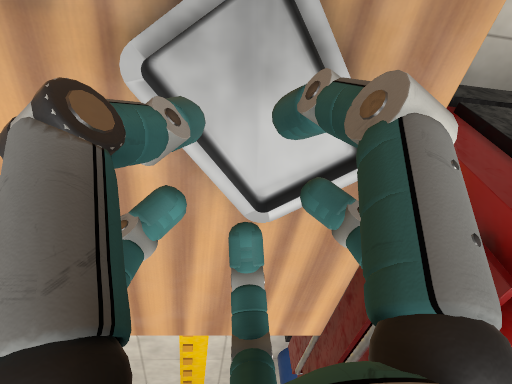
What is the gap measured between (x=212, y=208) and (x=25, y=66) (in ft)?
0.54

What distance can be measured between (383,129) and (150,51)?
160mm

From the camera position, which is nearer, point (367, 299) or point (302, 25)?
point (367, 299)

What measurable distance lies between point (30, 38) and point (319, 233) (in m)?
0.27

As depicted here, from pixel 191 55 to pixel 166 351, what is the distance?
2495mm

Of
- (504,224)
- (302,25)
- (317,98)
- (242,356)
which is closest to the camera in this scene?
(317,98)

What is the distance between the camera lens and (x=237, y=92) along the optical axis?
0.21 meters

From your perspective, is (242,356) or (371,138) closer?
(371,138)

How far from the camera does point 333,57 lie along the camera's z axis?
188mm

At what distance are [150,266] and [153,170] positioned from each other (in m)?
0.13

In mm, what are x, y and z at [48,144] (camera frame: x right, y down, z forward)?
(-36, -8, 55)

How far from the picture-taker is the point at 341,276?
364mm

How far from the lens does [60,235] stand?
0.05 metres

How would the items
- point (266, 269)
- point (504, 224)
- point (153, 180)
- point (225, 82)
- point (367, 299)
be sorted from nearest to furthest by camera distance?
point (367, 299)
point (225, 82)
point (153, 180)
point (266, 269)
point (504, 224)

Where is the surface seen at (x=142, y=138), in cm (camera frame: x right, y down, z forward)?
(-2.9, -1.4, 8.0)

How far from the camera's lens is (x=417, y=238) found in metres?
0.05

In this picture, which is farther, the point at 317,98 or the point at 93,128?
the point at 317,98

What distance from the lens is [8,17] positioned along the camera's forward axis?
17.9cm

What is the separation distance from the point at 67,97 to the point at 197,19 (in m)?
0.13

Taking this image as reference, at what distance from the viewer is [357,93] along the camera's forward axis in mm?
77

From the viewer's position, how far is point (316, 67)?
206 mm

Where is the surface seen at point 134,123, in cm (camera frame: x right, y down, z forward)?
(-3.0, -1.7, 7.7)

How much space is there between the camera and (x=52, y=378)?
0.04 meters
